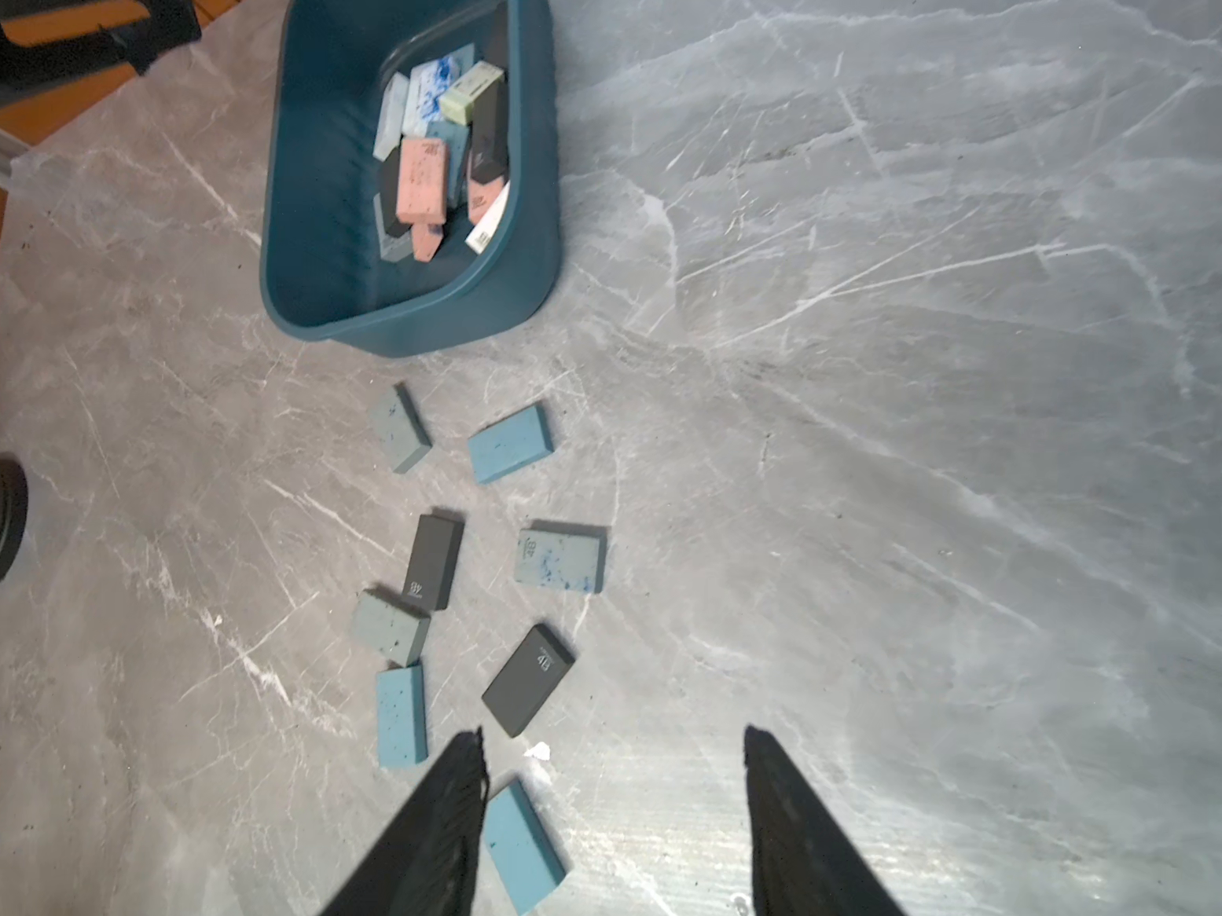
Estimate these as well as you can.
Q1. Would you say the blue eraser seen at (522, 852) is wider than 0.013 metres? (Y/N)
A1. Y

Q2. Work out whether the dark eraser seen at (532, 672) or the pink eraser seen at (422, 152) is the more distant one.
A2. Ranking the dark eraser seen at (532, 672) and the pink eraser seen at (422, 152) by depth, the farther comes out as the pink eraser.

Q3. Give the 3D distance separating the pink eraser seen at (422, 152) and the grey eraser seen at (396, 423). (in m)
A3. The Euclidean distance from the pink eraser seen at (422, 152) to the grey eraser seen at (396, 423) measures 0.14 metres.

Q4. Distance of the grey eraser seen at (396, 423) from the lens in m?
A4. From where the picture was taken, the grey eraser seen at (396, 423) is about 0.31 metres away.

